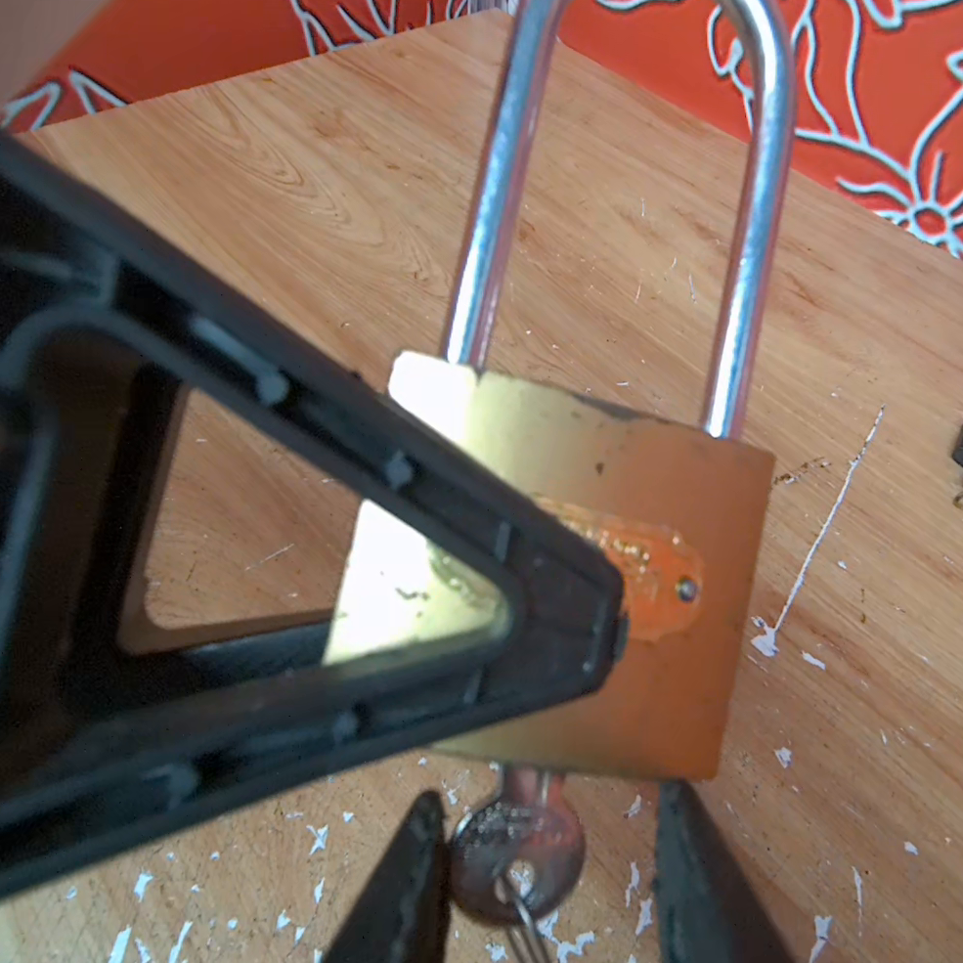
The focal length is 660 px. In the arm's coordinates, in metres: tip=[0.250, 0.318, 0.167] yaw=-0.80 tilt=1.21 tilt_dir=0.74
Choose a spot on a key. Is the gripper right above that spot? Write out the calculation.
Key: at (518, 852)
Spot straight below the gripper: (545, 817)
Gap right in the picture ≈ -0.003 m
Gap up in the picture ≈ -0.004 m
Picture right, in the arm's axes = (cos(yaw), sin(yaw)) = (cos(-0.80), sin(-0.80)) = (0.697, -0.717)
Picture up, in the arm's axes = (-sin(yaw), cos(yaw)) = (0.717, 0.697)
Move = gap right × picture right + gap up × picture up = -0.003 × (0.697, -0.717) + (-0.004) × (0.717, 0.697) = (-0.005, -0.001) m
Goal = tip + move = (0.250, 0.318) + (-0.005, -0.001) = (0.245, 0.317) m
Distance to move = √((-0.005)² + (-0.001)²) = 0.005 m
Lined up (within 0.02 m)? 0.005 < 0.02, so yes
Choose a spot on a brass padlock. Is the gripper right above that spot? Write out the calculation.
Brass padlock: at (662, 678)
Spot straight below the gripper: (545, 817)
Gap right in the picture ≈ 0.015 m
Gap up in the picture ≈ 0.012 m
Picture right, in the arm's axes = (cos(yaw), sin(yaw)) = (cos(-0.80), sin(-0.80)) = (0.697, -0.717)
Picture up, in the arm's axes = (-sin(yaw), cos(yaw)) = (0.717, 0.697)
Move = gap right × picture right + gap up × picture up = 0.015 × (0.697, -0.717) + 0.012 × (0.717, 0.697) = (0.019, -0.002) m
Goal = tip + move = (0.250, 0.318) + (0.019, -0.002) = (0.269, 0.316) m
Distance to move = √(0.019² + (-0.002)²) = 0.019 m
Lined up (within 0.02 m)? 0.019 < 0.02, so yes
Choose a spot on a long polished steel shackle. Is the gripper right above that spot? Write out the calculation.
Long polished steel shackle: at (750, 231)
Spot straight below the gripper: (545, 817)
Gap right in the picture ≈ 0.027 m
Gap up in the picture ≈ 0.063 m
Picture right, in the arm's axes = (cos(yaw), sin(yaw)) = (cos(-0.80), sin(-0.80)) = (0.697, -0.717)
Picture up, in the arm's axes = (-sin(yaw), cos(yaw)) = (0.717, 0.697)
Move = gap right × picture right + gap up × picture up = 0.027 × (0.697, -0.717) + 0.063 × (0.717, 0.697) = (0.064, 0.025) m
Goal = tip + move = (0.250, 0.318) + (0.064, 0.025) = (0.314, 0.343) m
Distance to move = √(0.064² + 0.025²) = 0.069 m
Lined up (within 0.02 m)? 0.069 ≥ 0.02, so no
